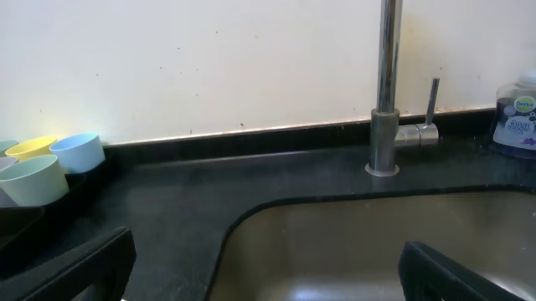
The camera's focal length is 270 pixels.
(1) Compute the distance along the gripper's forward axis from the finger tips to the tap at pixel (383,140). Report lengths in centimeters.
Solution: About 26.7 centimeters, forward only.
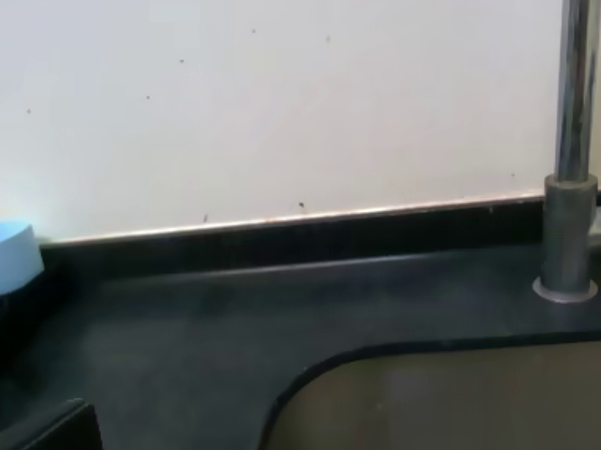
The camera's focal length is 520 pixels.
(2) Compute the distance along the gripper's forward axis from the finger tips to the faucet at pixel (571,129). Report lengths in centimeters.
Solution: About 29.5 centimeters, forward only.
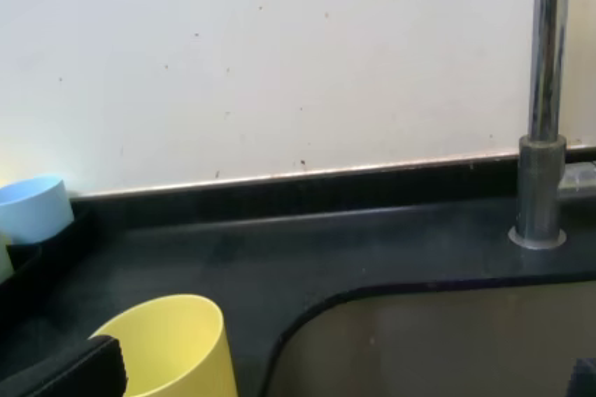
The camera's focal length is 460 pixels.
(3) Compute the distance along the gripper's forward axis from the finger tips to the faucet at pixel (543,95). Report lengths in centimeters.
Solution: About 29.5 centimeters, forward only.
